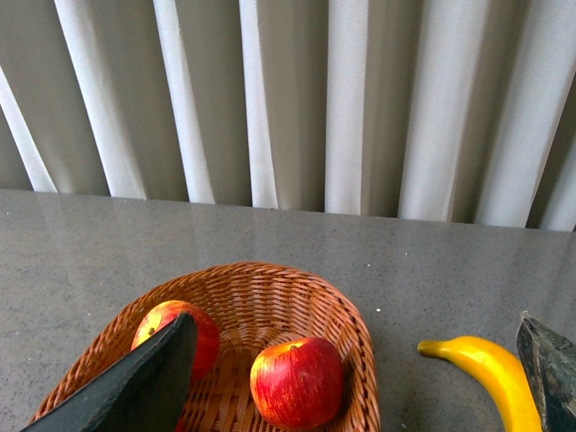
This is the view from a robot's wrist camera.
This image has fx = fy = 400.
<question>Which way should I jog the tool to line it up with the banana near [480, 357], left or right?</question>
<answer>Right, as far as I can tell.</answer>
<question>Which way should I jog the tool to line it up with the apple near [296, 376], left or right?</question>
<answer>Left, as far as I can tell.</answer>
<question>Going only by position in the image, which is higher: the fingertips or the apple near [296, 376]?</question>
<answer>In the image, the fingertips appear higher than the apple near [296, 376].</answer>
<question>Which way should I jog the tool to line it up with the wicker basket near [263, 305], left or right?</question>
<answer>Left, as far as I can tell.</answer>
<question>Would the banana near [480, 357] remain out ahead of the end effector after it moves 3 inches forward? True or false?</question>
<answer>True.</answer>
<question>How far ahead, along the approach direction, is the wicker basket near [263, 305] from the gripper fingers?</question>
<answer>Around 26.5 centimetres to go.</answer>
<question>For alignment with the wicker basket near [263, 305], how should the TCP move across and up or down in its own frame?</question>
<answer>You'd move 6.7 centimetres to the left and 20.6 centimetres down.</answer>
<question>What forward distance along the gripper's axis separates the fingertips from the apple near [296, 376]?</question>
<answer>Something like 12.1 centimetres.</answer>
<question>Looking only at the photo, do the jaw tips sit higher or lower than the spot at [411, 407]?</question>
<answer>The jaw tips are higher in the photo.</answer>
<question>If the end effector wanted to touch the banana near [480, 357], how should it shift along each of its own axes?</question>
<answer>In the end effector's own frame, reaching the banana near [480, 357] takes a move of 14.9 centimetres to the right, 21.5 centimetres down and 19.7 centimetres forward.</answer>
